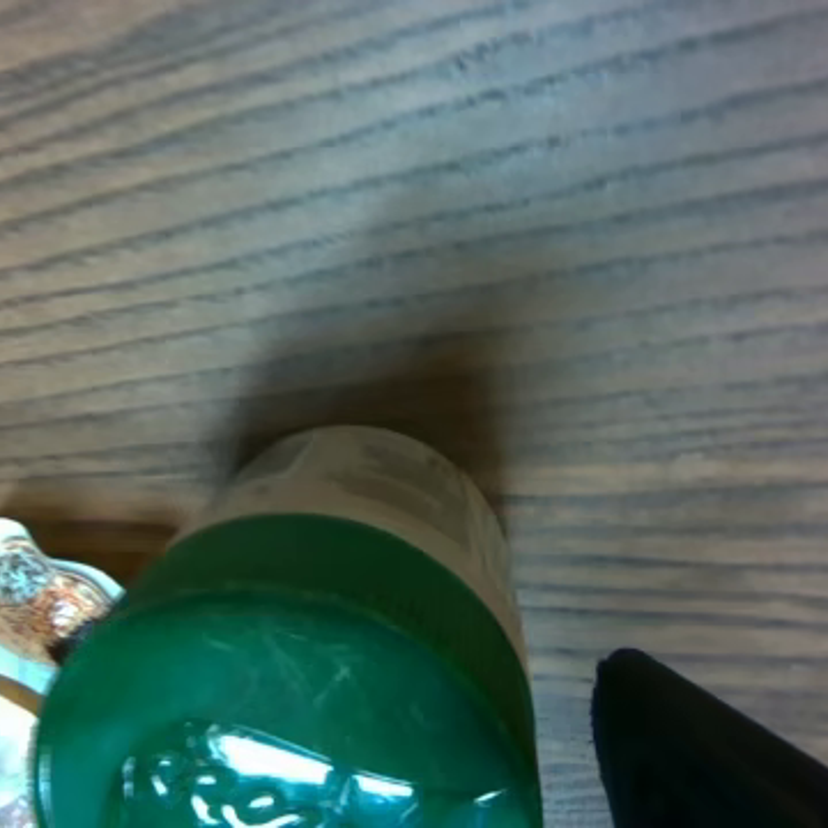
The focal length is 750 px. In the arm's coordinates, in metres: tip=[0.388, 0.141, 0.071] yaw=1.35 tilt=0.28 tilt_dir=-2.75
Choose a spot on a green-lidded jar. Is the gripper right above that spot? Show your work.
Green-lidded jar: pixel (290, 693)
Going straight down, the gripper lands at: (304, 684)
Gap right in the picture ≈ 0.000 m
Gap up in the picture ≈ 0.005 m
Picture right, in the arm's axes = (cos(yaw), sin(yaw)) = (cos(1.35), sin(1.35)) = (0.219, 0.976)
Picture up, in the arm's axes = (-sin(yaw), cos(yaw)) = (-0.976, 0.219)
Move = gap right * picture right + gap up * picture up = 0.000 * (0.219, 0.976) + 0.005 * (-0.976, 0.219) = (-0.005, 0.001) m
New position = tip + move = (0.388, 0.141) + (-0.005, 0.001) = (0.383, 0.142) m
Distance to move = sqrt((-0.005)^2 + 0.001^2) = 0.005 m
Lined up (within 0.02 m)? 0.005 < 0.02, so yes
